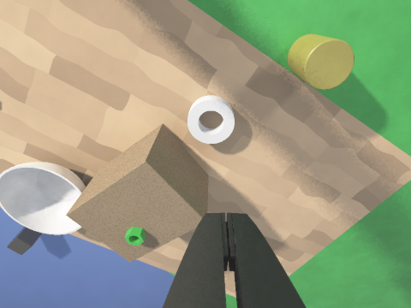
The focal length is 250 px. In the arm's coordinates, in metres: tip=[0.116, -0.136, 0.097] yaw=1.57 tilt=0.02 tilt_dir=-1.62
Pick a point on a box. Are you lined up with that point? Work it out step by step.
Box: at (144, 195)
Spot straight below the gripper: (219, 104)
Offset right in the picture ≈ -0.079 m
Offset up in the picture ≈ -0.077 m
Picture right, in the arm's axes = (cos(yaw), sin(yaw)) = (cos(1.57), sin(1.57)) = (0.001, 1.000)
Picture up, in the arm's axes = (-sin(yaw), cos(yaw)) = (-1.000, 0.001)
Move = offset right × picture right + offset up × picture up = -0.079 × (0.001, 1.000) + (-0.077) × (-1.000, 0.001) = (0.077, -0.079) m
New position = tip + move = (0.116, -0.136) + (0.077, -0.079) = (0.193, -0.215) m
Length of the move = √(0.077² + (-0.079)²) = 0.110 m
Lined up (within 0.02 m)? 0.110 ≥ 0.02, so no
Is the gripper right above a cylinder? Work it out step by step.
Cylinder: at (321, 61)
Spot straight below the gripper: (219, 104)
Offset right in the picture ≈ 0.091 m
Offset up in the picture ≈ 0.057 m
Picture right, in the arm's axes = (cos(yaw), sin(yaw)) = (cos(1.57), sin(1.57)) = (0.001, 1.000)
Picture up, in the arm's axes = (-sin(yaw), cos(yaw)) = (-1.000, 0.001)
Move = offset right × picture right + offset up × picture up = 0.091 × (0.001, 1.000) + 0.057 × (-1.000, 0.001) = (-0.057, 0.091) m
New position = tip + move = (0.116, -0.136) + (-0.057, 0.091) = (0.059, -0.045) m
Length of the move = √((-0.057)² + 0.091²) = 0.107 m
Lined up (within 0.02 m)? 0.107 ≥ 0.02, so no
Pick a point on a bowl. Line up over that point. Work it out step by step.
Bowl: at (39, 196)
Spot straight below the gripper: (219, 104)
Offset right in the picture ≈ -0.270 m
Offset up in the picture ≈ -0.156 m
Picture right, in the arm's axes = (cos(yaw), sin(yaw)) = (cos(1.57), sin(1.57)) = (0.001, 1.000)
Picture up, in the arm's axes = (-sin(yaw), cos(yaw)) = (-1.000, 0.001)
Move = offset right × picture right + offset up × picture up = -0.270 × (0.001, 1.000) + (-0.156) × (-1.000, 0.001) = (0.156, -0.270) m
New position = tip + move = (0.116, -0.136) + (0.156, -0.270) = (0.272, -0.406) m
Length of the move = √(0.156² + (-0.270)²) = 0.312 m
Lined up before the move (within 0.02 m)? 0.312 ≥ 0.02, so no
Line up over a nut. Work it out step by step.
Nut: at (134, 238)
Spot straight below the gripper: (219, 104)
Offset right in the picture ≈ -0.097 m
Offset up in the picture ≈ -0.140 m
Picture right, in the arm's axes = (cos(yaw), sin(yaw)) = (cos(1.57), sin(1.57)) = (0.001, 1.000)
Picture up, in the arm's axes = (-sin(yaw), cos(yaw)) = (-1.000, 0.001)
Move = offset right × picture right + offset up × picture up = -0.097 × (0.001, 1.000) + (-0.140) × (-1.000, 0.001) = (0.140, -0.097) m
New position = tip + move = (0.116, -0.136) + (0.140, -0.097) = (0.256, -0.233) m
Length of the move = √(0.140² + (-0.097)²) = 0.170 m
Lined up before the move (within 0.02 m)? 0.170 ≥ 0.02, so no
